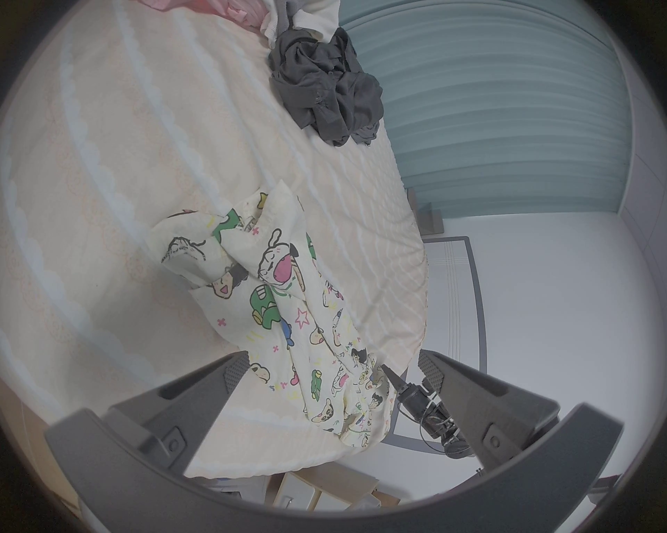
Along the viewing direction, how far away is the point at <429, 137> (metres)?
=> I'd say 1.059 m.
Along the viewing direction, how far away is the point at <261, 359> (metres)?
=> I'd say 0.173 m.
Along the viewing direction, how far away is the point at <443, 143> (metres)?
=> I'd say 1.050 m.
Along the viewing direction, how far away is the point at <480, 222> (metres)?
=> I'd say 1.325 m.
Along the viewing direction, how far away is the point at <304, 103> (metres)?
=> I'd say 0.213 m.
Along the viewing direction, how far away is the point at <470, 144> (metres)?
=> I'd say 0.961 m.
depth of the point at <182, 210>
Use metres.
=> It's roughly 0.117 m from the lens.
The point at <182, 210> is how far from the point at <480, 222> (metres)?
=> Roughly 1.931 m in a straight line.
